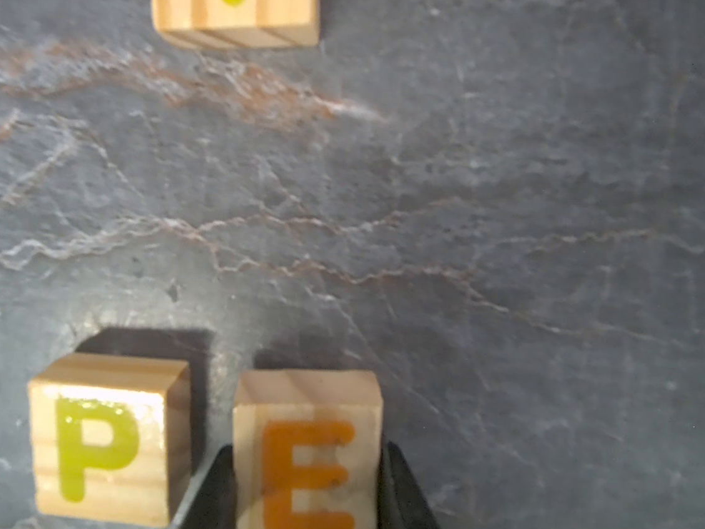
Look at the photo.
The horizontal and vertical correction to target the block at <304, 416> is 0 cm right and 2 cm up.
